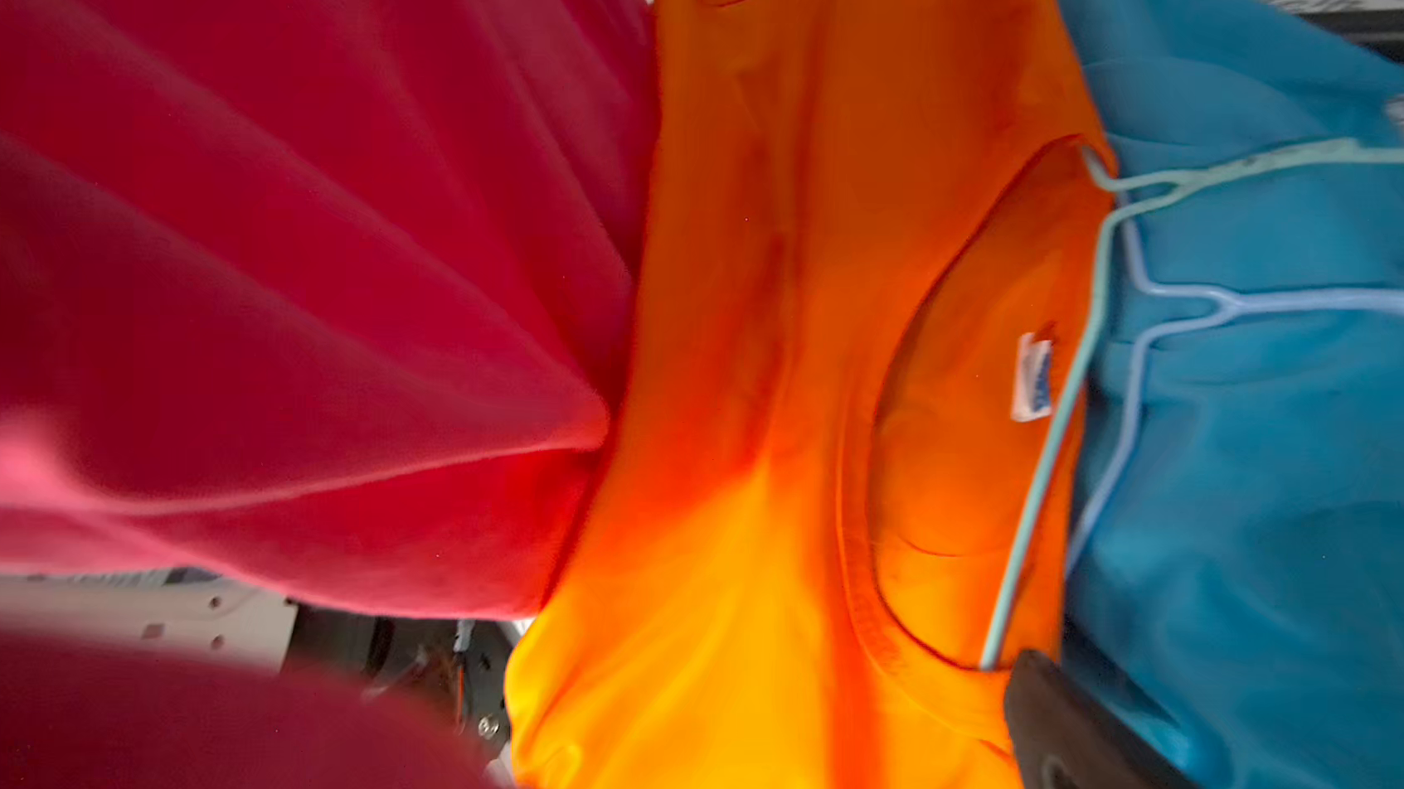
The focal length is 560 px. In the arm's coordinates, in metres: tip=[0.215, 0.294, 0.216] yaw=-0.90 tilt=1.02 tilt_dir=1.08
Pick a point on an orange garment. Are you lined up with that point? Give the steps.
Orange garment: pixel (753, 704)
Spot straight below the gripper: (907, 669)
Gap right in the image ≈ -0.050 m
Gap up in the image ≈ -0.011 m
Image right, in the arm's axes = (cos(yaw), sin(yaw)) = (cos(-0.90), sin(-0.90)) = (0.622, -0.783)
Image up, in the arm's axes = (-sin(yaw), cos(yaw)) = (0.783, 0.622)
Move = gap right · image right + gap up · image up = -0.050 · (0.622, -0.783) + (-0.011) · (0.783, 0.622) = (-0.040, 0.032) m
Goal = tip + move = (0.215, 0.294) + (-0.040, 0.032) = (0.175, 0.326) m
Distance to move = √((-0.040)² + 0.032²) = 0.051 m
Lined up (within 0.02 m)? 0.051 ≥ 0.02, so no
